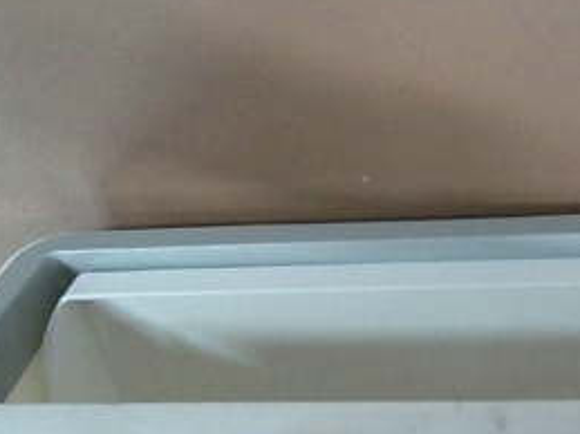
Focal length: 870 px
Operator: How far are the spot at <531, 323> and the spot at <193, 168> from each other?
(A) 2.7 in
(B) 4.3 in
(C) 6.9 in
(D) 11.1 in
Robot: B
Operator: Looking at this photo, what's the depth of the spot at <473, 267>?
(A) 15.1 in
(B) 9.3 in
Robot: B
Operator: Quick one: depth of the spot at <193, 168>?
(A) 15.4 in
(B) 7.1 in
(C) 22.7 in
(D) 10.5 in
Robot: D
Operator: How far would I have to move to get from the spot at <473, 267> to the spot at <410, 43> in a straight line?
(A) 0.7 in
(B) 1.3 in
(C) 2.5 in
Robot: C
Operator: Tell me how much more distant the spot at <186, 394> is than the spot at <531, 323>.
(A) 1.7 in
(B) 1.0 in
Robot: A
Operator: camera to the spot at <410, 43> longer than camera to the spot at <19, 271>?
(A) No
(B) Yes
Robot: A
